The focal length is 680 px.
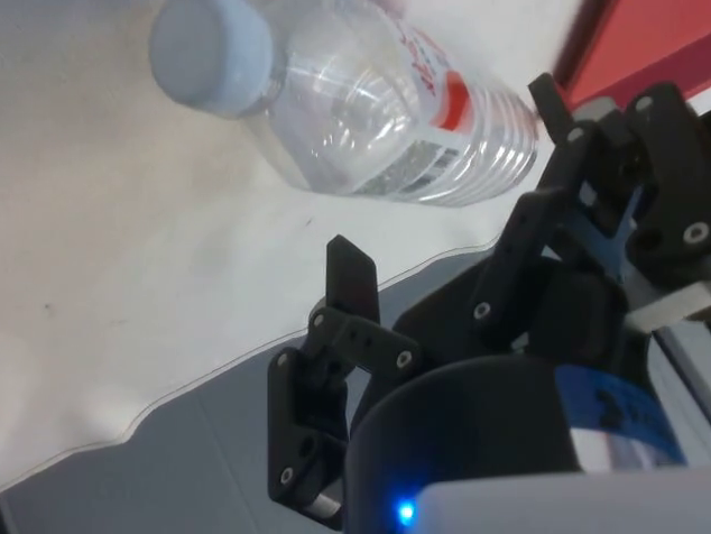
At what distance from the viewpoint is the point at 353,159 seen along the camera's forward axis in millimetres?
231

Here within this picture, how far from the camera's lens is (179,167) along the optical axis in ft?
0.983

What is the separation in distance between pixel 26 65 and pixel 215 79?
0.067m

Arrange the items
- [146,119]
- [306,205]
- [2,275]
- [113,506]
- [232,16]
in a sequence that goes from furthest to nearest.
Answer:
1. [113,506]
2. [306,205]
3. [2,275]
4. [146,119]
5. [232,16]

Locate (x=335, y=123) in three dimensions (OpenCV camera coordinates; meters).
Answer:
(-0.006, -0.045, 0.215)

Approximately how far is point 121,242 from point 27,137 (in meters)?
0.106

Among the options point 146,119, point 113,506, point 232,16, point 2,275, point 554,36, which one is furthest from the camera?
point 113,506

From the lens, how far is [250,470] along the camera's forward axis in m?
1.177

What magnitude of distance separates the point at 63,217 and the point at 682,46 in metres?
0.437

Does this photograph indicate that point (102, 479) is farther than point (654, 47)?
Yes

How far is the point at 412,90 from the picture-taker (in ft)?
0.723

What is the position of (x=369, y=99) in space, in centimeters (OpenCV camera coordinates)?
(0.4, -5.2, 21.4)

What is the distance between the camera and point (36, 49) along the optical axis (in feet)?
0.664

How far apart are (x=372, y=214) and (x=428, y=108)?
0.254 metres

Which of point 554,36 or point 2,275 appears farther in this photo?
point 554,36

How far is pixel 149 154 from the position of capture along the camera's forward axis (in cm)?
27.9

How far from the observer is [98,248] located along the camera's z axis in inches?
12.97

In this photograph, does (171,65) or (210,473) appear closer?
(171,65)

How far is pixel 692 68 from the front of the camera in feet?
1.646

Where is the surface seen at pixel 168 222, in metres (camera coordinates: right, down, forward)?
(-0.093, -0.022, 0.341)

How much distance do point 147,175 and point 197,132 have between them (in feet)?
0.100

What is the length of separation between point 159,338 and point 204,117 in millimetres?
260

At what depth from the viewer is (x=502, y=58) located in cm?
36.6
